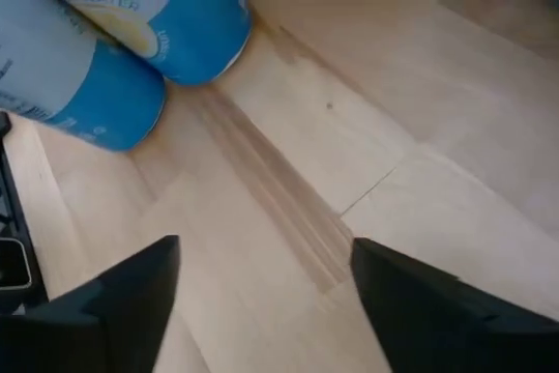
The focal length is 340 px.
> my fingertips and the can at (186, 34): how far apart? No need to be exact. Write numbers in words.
One hundred twelve millimetres.
